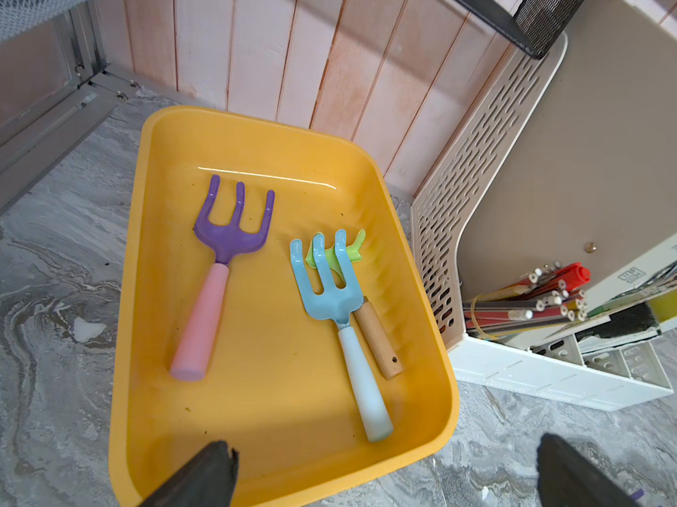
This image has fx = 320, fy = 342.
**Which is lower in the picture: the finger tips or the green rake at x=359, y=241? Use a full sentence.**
The finger tips are lower in the picture.

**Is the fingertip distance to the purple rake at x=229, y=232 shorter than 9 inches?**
No

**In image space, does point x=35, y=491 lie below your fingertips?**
Yes.

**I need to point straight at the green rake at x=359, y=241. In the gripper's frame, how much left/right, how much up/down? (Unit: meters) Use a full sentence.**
The in-plane displacement from the gripper axis to the green rake at x=359, y=241 amounts to 0.030 meters left and 0.055 meters down.

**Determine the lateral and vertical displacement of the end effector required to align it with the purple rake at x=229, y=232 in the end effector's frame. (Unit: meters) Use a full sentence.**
To center the purple rake at x=229, y=232 on the tool axis, the gripper moves 0.162 meters left and 0.028 meters down.

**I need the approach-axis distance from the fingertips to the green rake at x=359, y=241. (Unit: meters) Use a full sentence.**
The remaining forward travel before the fingers are even with the green rake at x=359, y=241 is 0.295 meters.

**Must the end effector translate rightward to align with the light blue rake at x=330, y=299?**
No

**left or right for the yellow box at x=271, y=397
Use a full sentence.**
With the gripper as reference, the yellow box at x=271, y=397 sits to the left.

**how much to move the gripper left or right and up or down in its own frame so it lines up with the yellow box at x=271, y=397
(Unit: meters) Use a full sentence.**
In the gripper's own frame, pointing the fingers straight at the yellow box at x=271, y=397 calls for a shift of 0.098 meters left and 0.132 meters down.

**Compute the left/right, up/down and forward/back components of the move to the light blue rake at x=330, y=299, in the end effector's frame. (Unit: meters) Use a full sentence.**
The hand-frame displacement from the fingertips to the light blue rake at x=330, y=299 is 0.056 meters left, 0.091 meters down and 0.226 meters forward.

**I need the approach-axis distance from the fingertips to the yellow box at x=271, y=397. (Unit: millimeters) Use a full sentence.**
Along the tool axis, the yellow box at x=271, y=397 sits beyond the tool tip by 140 millimeters.

